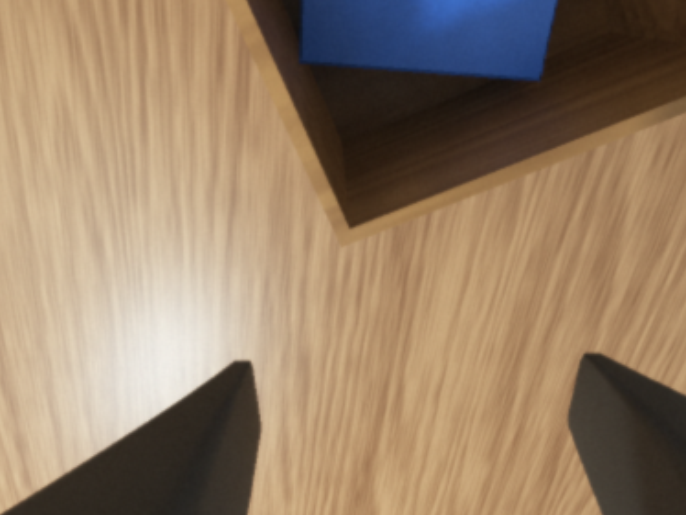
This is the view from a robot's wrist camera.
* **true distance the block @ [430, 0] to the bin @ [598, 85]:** 5.0 centimeters.
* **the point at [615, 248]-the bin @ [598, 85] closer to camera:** The bin @ [598, 85].
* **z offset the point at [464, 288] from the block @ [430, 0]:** 8.4 centimeters.
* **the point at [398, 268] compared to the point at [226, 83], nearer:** The point at [226, 83].
